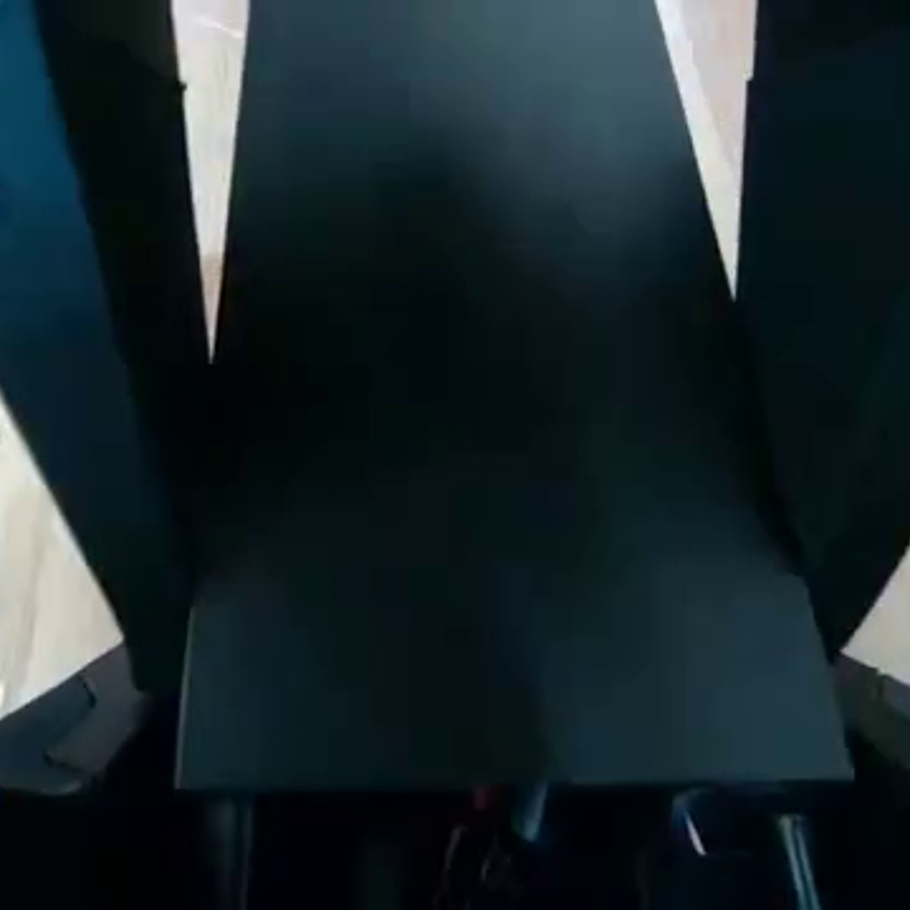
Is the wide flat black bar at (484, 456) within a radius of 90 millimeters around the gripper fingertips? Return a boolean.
true
